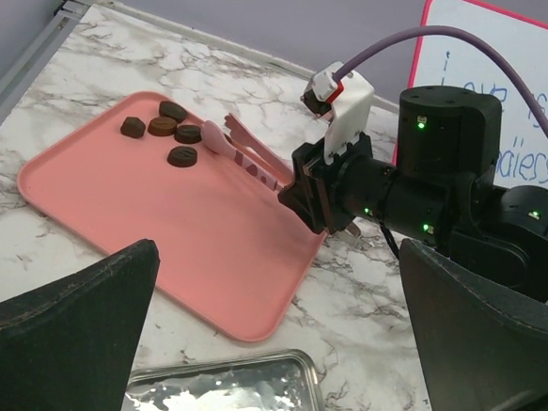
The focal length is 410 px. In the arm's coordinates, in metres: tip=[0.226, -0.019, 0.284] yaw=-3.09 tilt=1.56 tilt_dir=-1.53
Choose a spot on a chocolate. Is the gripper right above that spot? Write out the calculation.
Chocolate: pixel (183, 156)
Going straight down, the gripper lands at: (172, 408)
Gap right in the picture ≈ -0.037 m (measured parallel to the ground, though from here the point appears right of the landing spot)
Gap up in the picture ≈ 0.270 m
Picture right, in the arm's axes = (cos(yaw), sin(yaw)) = (cos(-3.09), sin(-3.09)) = (-0.999, -0.052)
Picture up, in the arm's axes = (-sin(yaw), cos(yaw)) = (0.052, -0.999)
Move = gap right × picture right + gap up × picture up = -0.037 × (-0.999, -0.052) + 0.270 × (0.052, -0.999) = (0.051, -0.268) m
Goal = tip + move = (0.226, -0.019) + (0.051, -0.268) = (0.277, -0.287) m
Length of the move = √(0.051² + (-0.268)²) = 0.273 m
Lined up (within 0.02 m)? 0.273 ≥ 0.02, so no
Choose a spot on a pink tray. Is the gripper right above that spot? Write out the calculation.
Pink tray: pixel (103, 182)
Going straight down, the gripper lands at: (172, 408)
Gap right in the picture ≈ -0.114 m
Gap up in the picture ≈ 0.216 m
Picture right, in the arm's axes = (cos(yaw), sin(yaw)) = (cos(-3.09), sin(-3.09)) = (-0.999, -0.052)
Picture up, in the arm's axes = (-sin(yaw), cos(yaw)) = (0.052, -0.999)
Move = gap right × picture right + gap up × picture up = -0.114 × (-0.999, -0.052) + 0.216 × (0.052, -0.999) = (0.125, -0.210) m
Goal = tip + move = (0.226, -0.019) + (0.125, -0.210) = (0.351, -0.229) m
Length of the move = √(0.125² + (-0.210)²) = 0.244 m
Lined up (within 0.02 m)? 0.244 ≥ 0.02, so no
